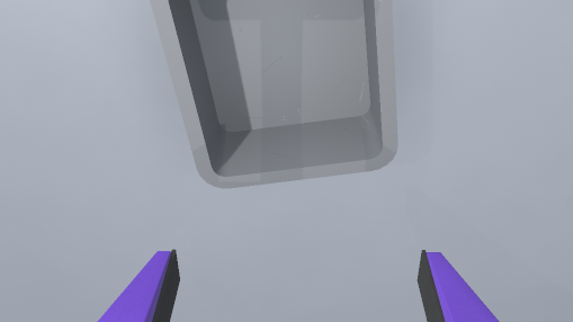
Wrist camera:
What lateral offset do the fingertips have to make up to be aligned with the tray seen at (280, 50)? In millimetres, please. left 8 mm
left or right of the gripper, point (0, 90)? left
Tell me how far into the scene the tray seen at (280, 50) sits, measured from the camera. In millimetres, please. approximately 249 mm
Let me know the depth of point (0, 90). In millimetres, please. approximately 259 mm
